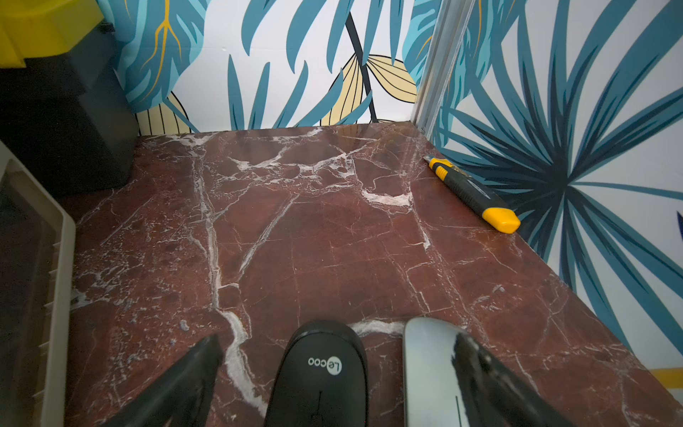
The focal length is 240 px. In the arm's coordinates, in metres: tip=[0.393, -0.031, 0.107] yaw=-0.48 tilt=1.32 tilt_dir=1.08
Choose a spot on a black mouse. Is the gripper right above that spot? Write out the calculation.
Black mouse: pixel (318, 395)
Spot straight below the gripper: (329, 395)
Error right in the picture ≈ -0.007 m
Error up in the picture ≈ 0.000 m
Picture right, in the arm's axes = (cos(yaw), sin(yaw)) = (cos(-0.48), sin(-0.48)) = (0.887, -0.462)
Picture up, in the arm's axes = (-sin(yaw), cos(yaw)) = (0.462, 0.887)
Move = error right × picture right + error up × picture up = -0.007 × (0.887, -0.462) + 0.000 × (0.462, 0.887) = (-0.006, 0.003) m
Goal = tip + move = (0.393, -0.031) + (-0.006, 0.003) = (0.387, -0.028) m
Length of the move = √((-0.006)² + 0.003²) = 0.007 m
Lined up (within 0.02 m)? 0.007 < 0.02, so yes
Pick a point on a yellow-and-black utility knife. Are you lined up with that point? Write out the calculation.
Yellow-and-black utility knife: pixel (477, 196)
Spot straight below the gripper: (329, 395)
Error right in the picture ≈ 0.174 m
Error up in the picture ≈ 0.191 m
Picture right, in the arm's axes = (cos(yaw), sin(yaw)) = (cos(-0.48), sin(-0.48)) = (0.887, -0.462)
Picture up, in the arm's axes = (-sin(yaw), cos(yaw)) = (0.462, 0.887)
Move = error right × picture right + error up × picture up = 0.174 × (0.887, -0.462) + 0.191 × (0.462, 0.887) = (0.243, 0.089) m
Goal = tip + move = (0.393, -0.031) + (0.243, 0.089) = (0.636, 0.058) m
Length of the move = √(0.243² + 0.089²) = 0.259 m
Lined up (within 0.02 m)? 0.259 ≥ 0.02, so no
